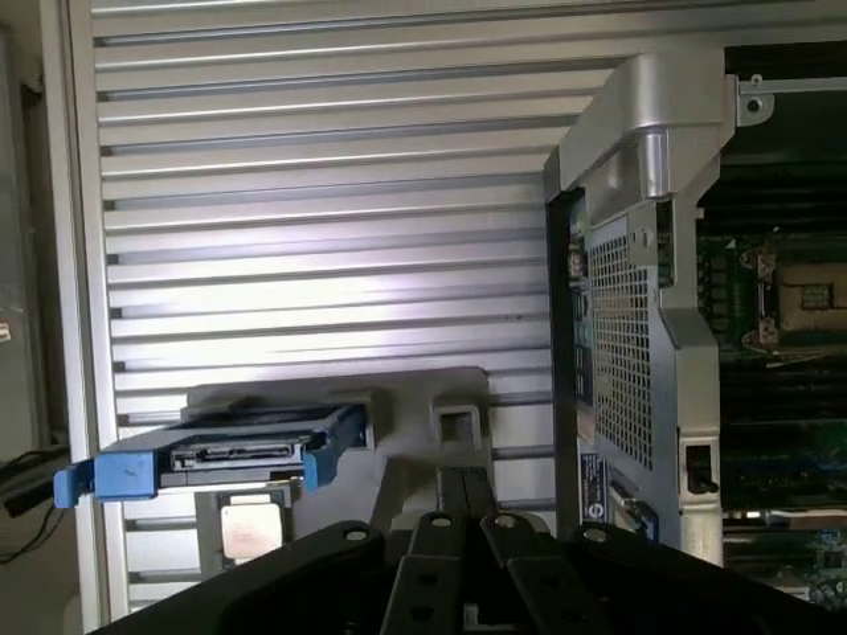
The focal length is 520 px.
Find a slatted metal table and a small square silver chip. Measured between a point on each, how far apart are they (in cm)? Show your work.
Slatted metal table: at (332, 199), depth ≈ 37.7 cm
Small square silver chip: at (252, 528), depth ≈ 36.0 cm
Difference across the image ≈ 23.9 cm
Depth difference = 37.7 − 36.0 = 1.7 cm
Straight-line distance = √(difference across the image² + depth difference²) = √(23.9² + 1.7²) = 24.0 cm
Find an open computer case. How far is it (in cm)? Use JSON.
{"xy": [635, 263], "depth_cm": 22.2}
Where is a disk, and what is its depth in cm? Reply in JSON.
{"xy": [236, 457], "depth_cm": 22.6}
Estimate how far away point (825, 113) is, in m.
0.240
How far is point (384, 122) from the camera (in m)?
0.374
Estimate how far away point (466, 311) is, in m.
0.376
